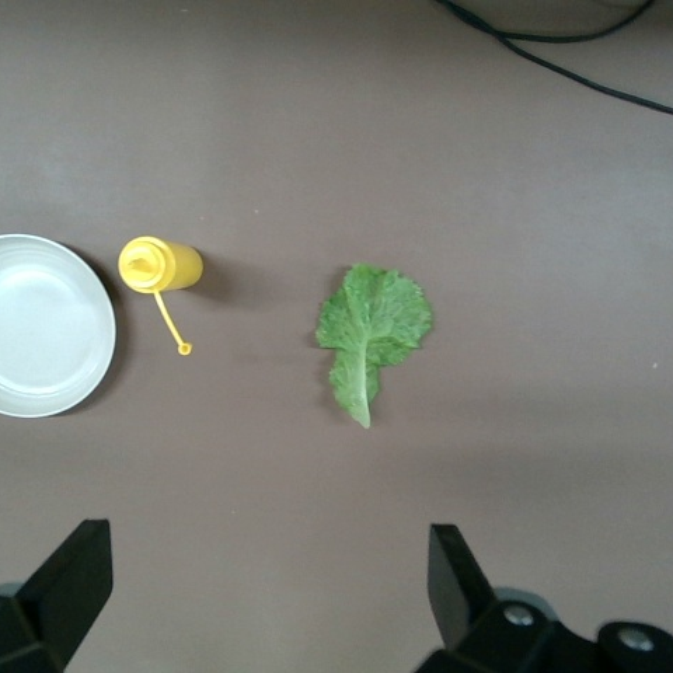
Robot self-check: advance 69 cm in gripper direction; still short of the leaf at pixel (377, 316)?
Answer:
no
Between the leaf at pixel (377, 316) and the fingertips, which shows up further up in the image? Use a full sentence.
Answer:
In the image, the leaf at pixel (377, 316) appears further up.
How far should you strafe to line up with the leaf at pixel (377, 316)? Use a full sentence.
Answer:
Centering the tool tip on the leaf at pixel (377, 316) calls for a sideways translation of 8.7 cm right.
